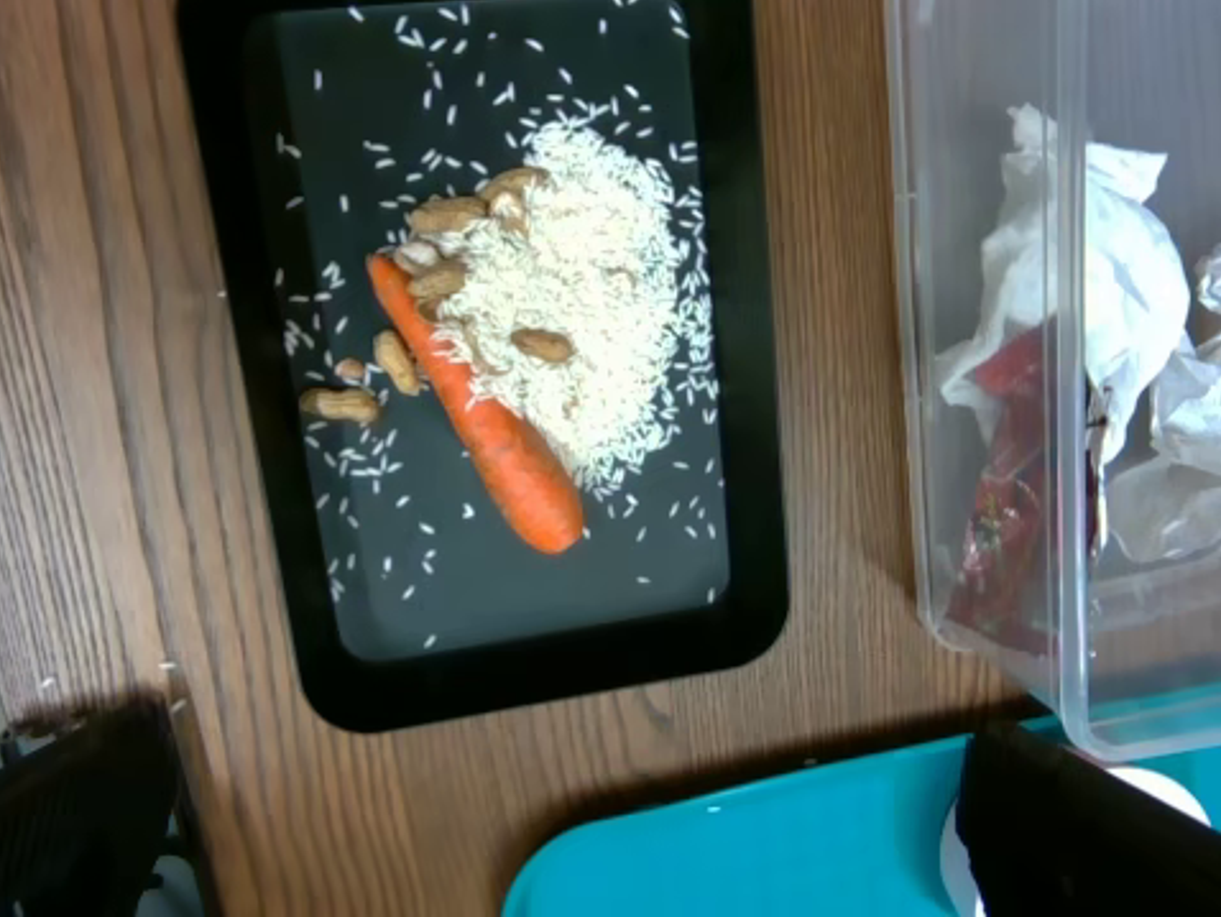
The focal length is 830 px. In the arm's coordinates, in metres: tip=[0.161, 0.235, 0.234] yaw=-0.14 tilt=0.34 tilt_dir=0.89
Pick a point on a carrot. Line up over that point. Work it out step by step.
Carrot: pixel (530, 486)
Where the gripper would land: (458, 447)
Offset right in the picture ≈ 0.026 m
Offset up in the picture ≈ -0.012 m
Picture right, in the arm's axes = (cos(yaw), sin(yaw)) = (cos(-0.14), sin(-0.14)) = (0.990, -0.140)
Picture up, in the arm's axes = (-sin(yaw), cos(yaw)) = (0.140, 0.990)
Move = offset right × picture right + offset up × picture up = 0.026 × (0.990, -0.140) + (-0.012) × (0.140, 0.990) = (0.024, -0.016) m
Target = tip + move = (0.161, 0.235) + (0.024, -0.016) = (0.185, 0.219) m
Distance to move = √(0.024² + (-0.016)²) = 0.029 m
Lined up before moving (within 0.02 m)? 0.029 ≥ 0.02, so no
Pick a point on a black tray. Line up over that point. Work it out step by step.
Black tray: pixel (524, 627)
Where the gripper would land: (458, 447)
Offset right in the picture ≈ 0.027 m
Offset up in the picture ≈ -0.076 m
Picture right, in the arm's axes = (cos(yaw), sin(yaw)) = (cos(-0.14), sin(-0.14)) = (0.990, -0.140)
Picture up, in the arm's axes = (-sin(yaw), cos(yaw)) = (0.140, 0.990)
Move = offset right × picture right + offset up × picture up = 0.027 × (0.990, -0.140) + (-0.076) × (0.140, 0.990) = (0.016, -0.079) m
Target = tip + move = (0.161, 0.235) + (0.016, -0.079) = (0.177, 0.156) m
Distance to move = √(0.016² + (-0.079)²) = 0.081 m
Lined up before moving (within 0.02 m)? 0.081 ≥ 0.02, so no
